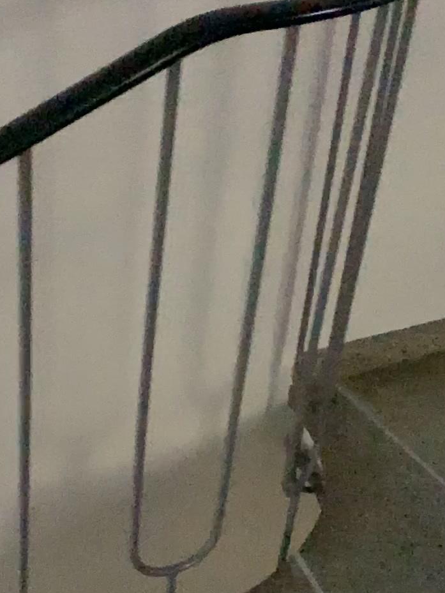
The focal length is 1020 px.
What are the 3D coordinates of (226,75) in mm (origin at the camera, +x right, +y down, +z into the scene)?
(6, -364, 1732)

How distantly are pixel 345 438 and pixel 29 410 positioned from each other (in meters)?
0.66

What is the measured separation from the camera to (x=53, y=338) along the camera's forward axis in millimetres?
1735

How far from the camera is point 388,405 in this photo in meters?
2.10

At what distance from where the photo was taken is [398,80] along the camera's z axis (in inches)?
73.3

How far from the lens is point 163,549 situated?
2.16 meters

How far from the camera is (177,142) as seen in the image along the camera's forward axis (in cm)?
175

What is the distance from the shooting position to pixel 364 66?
1766mm

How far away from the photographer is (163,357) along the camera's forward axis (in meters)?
1.93

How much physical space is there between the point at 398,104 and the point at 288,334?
1.57 feet

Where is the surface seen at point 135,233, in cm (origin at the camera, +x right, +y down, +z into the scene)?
(-15, -11, 174)

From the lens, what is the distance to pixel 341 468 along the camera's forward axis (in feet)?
6.34

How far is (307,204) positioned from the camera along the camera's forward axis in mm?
1909

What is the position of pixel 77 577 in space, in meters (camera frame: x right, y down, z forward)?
(-0.30, 0.58, 2.08)
